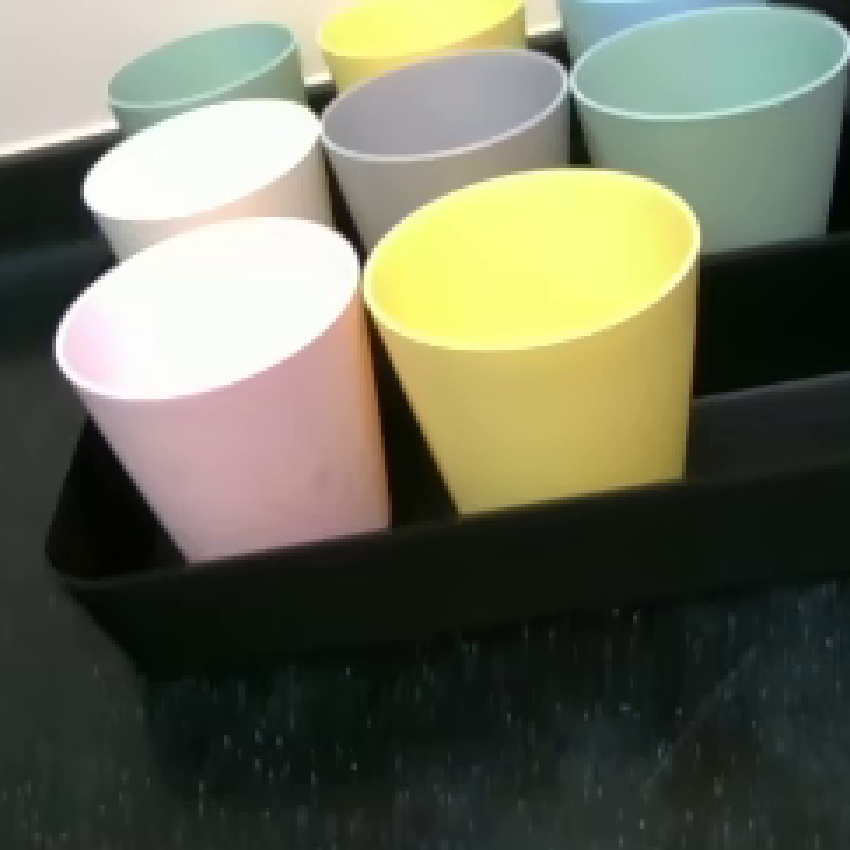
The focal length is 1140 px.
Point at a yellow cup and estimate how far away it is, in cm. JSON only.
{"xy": [529, 278], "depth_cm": 30.0}
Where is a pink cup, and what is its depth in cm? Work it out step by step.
Pixel: (211, 337)
Endpoints: (193, 234), (250, 551)
Size in pixels = sqrt((250 - 193)^2 + (551 - 234)^2) = 322 px
Real size: about 8.5 cm
Depth = focal length * real size / size in pixels = 1140 * 8.5 / 322 = 30.1 cm
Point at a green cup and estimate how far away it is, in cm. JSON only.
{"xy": [218, 61], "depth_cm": 44.7}
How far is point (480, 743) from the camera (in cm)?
25.4
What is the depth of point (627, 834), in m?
0.229
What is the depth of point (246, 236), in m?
0.297
